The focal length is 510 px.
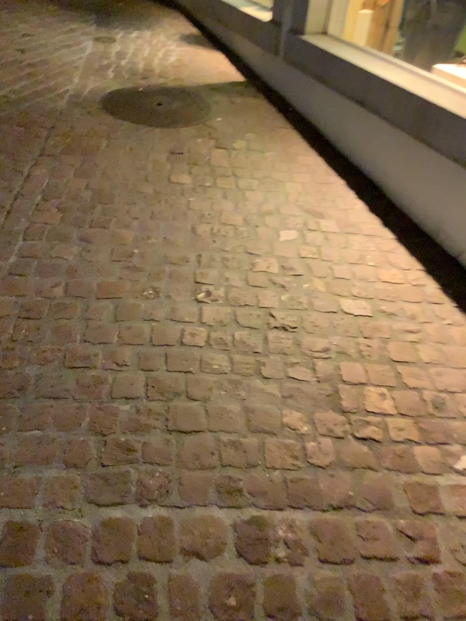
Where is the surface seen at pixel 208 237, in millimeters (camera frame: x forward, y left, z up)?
(2172, 99, 280)

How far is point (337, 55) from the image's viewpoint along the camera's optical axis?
9.45ft

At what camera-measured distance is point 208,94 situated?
138 inches

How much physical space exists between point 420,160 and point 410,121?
187 millimetres

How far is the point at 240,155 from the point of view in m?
2.81

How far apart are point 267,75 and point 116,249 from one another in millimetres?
2199

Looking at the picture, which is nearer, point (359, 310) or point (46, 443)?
point (46, 443)

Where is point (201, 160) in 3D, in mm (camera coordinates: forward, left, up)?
(2719, 162, 762)

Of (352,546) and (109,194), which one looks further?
(109,194)

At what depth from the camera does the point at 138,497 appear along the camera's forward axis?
126 centimetres

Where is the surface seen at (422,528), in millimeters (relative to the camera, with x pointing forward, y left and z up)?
(1298, -481, -569)

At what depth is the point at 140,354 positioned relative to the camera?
63.7 inches

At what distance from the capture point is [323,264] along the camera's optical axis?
213 cm

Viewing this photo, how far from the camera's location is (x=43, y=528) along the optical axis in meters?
1.18

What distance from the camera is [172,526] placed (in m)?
1.21

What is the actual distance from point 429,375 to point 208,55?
134 inches

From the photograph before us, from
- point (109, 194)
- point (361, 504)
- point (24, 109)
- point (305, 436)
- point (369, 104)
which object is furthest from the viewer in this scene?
point (24, 109)

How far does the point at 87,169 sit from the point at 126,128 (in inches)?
22.2

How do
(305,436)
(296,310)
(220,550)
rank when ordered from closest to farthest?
(220,550), (305,436), (296,310)

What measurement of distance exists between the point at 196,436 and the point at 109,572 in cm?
41

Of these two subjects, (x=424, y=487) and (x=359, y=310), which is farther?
(x=359, y=310)

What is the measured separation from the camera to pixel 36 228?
6.90ft

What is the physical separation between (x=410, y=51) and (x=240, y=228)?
1.75 metres
